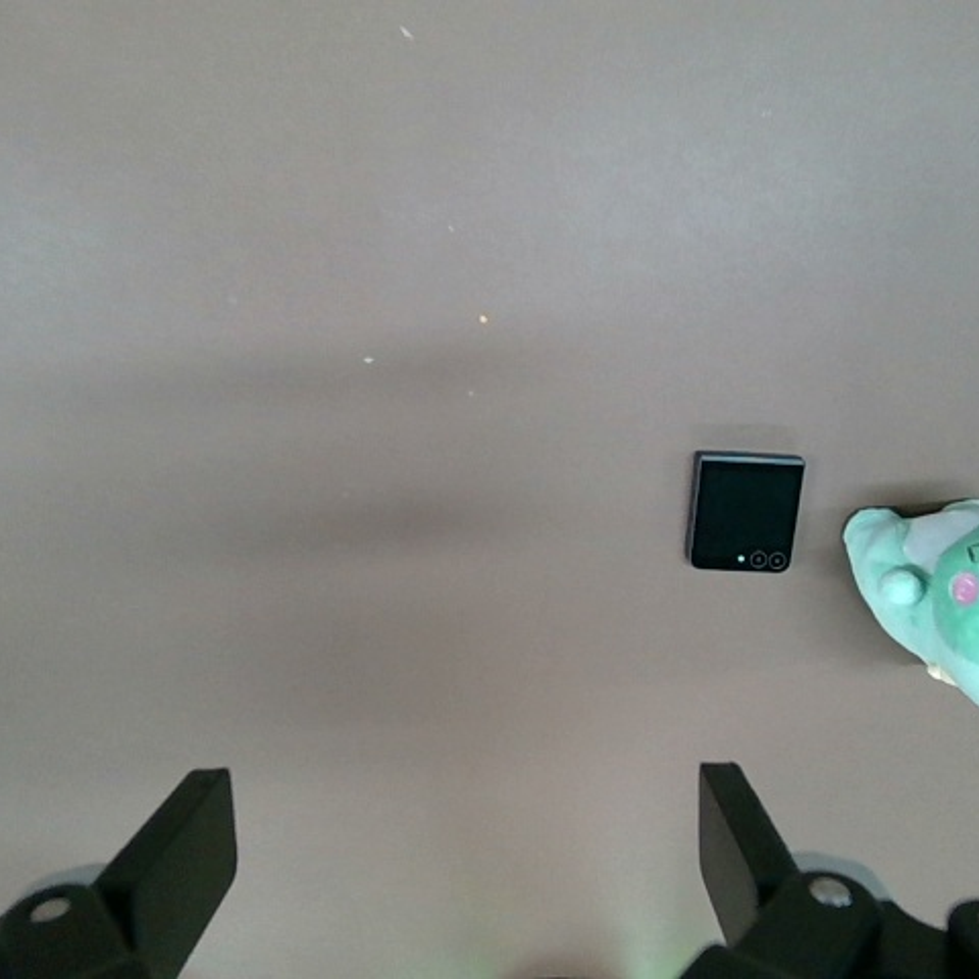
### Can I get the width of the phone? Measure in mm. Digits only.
74

